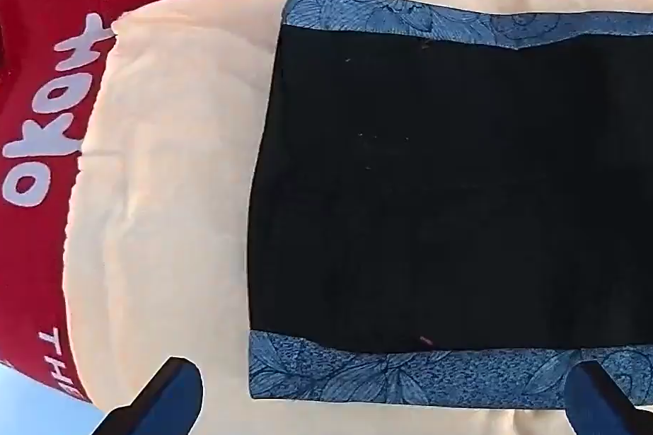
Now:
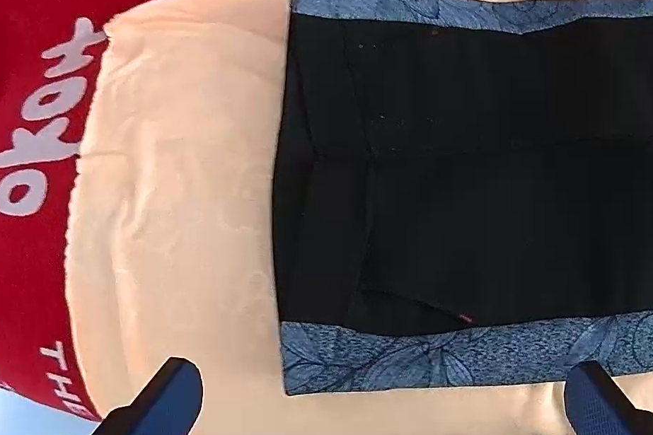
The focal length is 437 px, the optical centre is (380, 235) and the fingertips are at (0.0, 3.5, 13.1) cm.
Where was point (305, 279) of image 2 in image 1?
[276, 290]
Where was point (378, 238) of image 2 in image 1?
[347, 256]
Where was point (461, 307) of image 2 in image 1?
[421, 329]
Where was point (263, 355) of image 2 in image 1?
[233, 359]
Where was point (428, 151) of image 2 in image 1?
[405, 171]
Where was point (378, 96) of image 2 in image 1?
[360, 112]
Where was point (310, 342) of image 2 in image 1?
[275, 352]
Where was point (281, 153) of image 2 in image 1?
[260, 165]
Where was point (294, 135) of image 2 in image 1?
[275, 147]
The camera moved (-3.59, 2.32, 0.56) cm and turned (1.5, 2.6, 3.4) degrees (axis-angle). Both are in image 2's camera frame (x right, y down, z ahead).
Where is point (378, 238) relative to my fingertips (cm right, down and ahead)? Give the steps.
Same point in image 1: (347, 256)
Lens distortion: small
With the camera's turn undone = (347, 256) rotated by (-1.5, -2.6, -3.4) degrees = (329, 270)
Parallax in x = 329 - 378 = -49 px
Pixels from centre = 329 - 380 = -51 px
Depth = (focal length × move right - pixels from centre × move ahead) / parallax = (437 × (-3.59) - (-51) × 0.56) / (-49) = (-1568.83 - (-28.56)) / (-49) = -1540.27 / (-49) = 31.4 cm
Right of the camera = (x - centre x) × depth / focal length = (378 - 380) × 31.4 / 437 = -0.1 cm
Down from the camera = (y - centre y) × depth / focal length = (238 - 235) × 31.4 / 437 = 0.2 cm
Offset = (right, down, depth) - fingertips = (-0.1, 0.2, 31.4) - (0.0, 3.5, 13.1) = (-0.1, -3.3, 18.3) cm
Between the fingers? no
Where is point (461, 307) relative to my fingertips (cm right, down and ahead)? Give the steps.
Same point in image 1: (421, 329)
Lens distortion: small
With the camera's turn undone = (421, 329) rotated by (-1.5, -2.6, -3.4) degrees = (407, 339)
Parallax in x = 407 - 461 = -54 px
Pixels from centre = 407 - 380 = 27 px
Depth = (focal length × move right - pixels from centre × move ahead) / parallax = (437 × (-3.59) - 27 × 0.56) / (-54) = (-1568.83 - 15.12) / (-54) = -1583.95 / (-54) = 29.3 cm
Right of the camera ≈ 5.5 cm
Down from the camera ≈ 5.0 cm
Offset = (right, down, depth) - fingertips = (5.5, 5.0, 29.3) - (0.0, 3.5, 13.1) = (5.5, 1.5, 16.2) cm
Between the fingers? no
